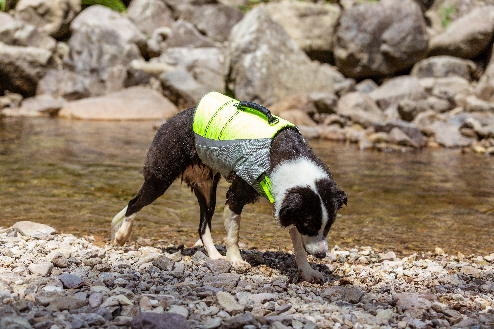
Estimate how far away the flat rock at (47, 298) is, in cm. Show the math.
Opposite edges: (36, 294), (64, 296)
Actual size ~ 19.3 cm
Size in pixels = sqrt((64 - 36)**2 + (296 - 294)**2) = 28 px
Focal length ~ 410 px
Depth = focal length * actual size / size in pixels = 410 * 19.3 / 28 = 282.6 cm
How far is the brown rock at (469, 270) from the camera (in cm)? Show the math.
Opposite edges: (460, 269), (480, 273)
Actual size ~ 19.4 cm
Size in pixels = sqrt((480 - 460)**2 + (273 - 269)**2) = 20 px
Depth = focal length * actual size / size in pixels = 410 * 19.4 / 20 = 397.7 cm
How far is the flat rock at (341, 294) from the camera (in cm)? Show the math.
Opposite edges: (320, 293), (360, 297)
Actual size ~ 32.6 cm
Size in pixels = sqrt((360 - 320)**2 + (297 - 293)**2) = 40 px
Depth = focal length * actual size / size in pixels = 410 * 32.6 / 40 = 334.1 cm
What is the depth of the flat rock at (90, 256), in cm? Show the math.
Opposite edges: (80, 257), (97, 253)
Actual size ~ 16.2 cm
Size in pixels = sqrt((97 - 80)**2 + (257 - 253)**2) = 17 px
Depth = focal length * actual size / size in pixels = 410 * 16.2 / 17 = 390.7 cm
